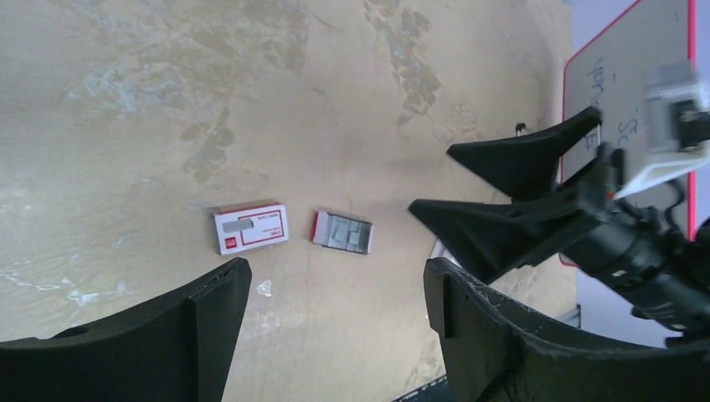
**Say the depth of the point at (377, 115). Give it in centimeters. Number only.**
45.5

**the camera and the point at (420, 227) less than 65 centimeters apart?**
yes

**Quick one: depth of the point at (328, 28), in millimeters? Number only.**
410

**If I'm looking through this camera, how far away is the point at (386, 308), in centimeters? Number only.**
46.4

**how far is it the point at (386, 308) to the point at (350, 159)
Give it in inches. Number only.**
7.7

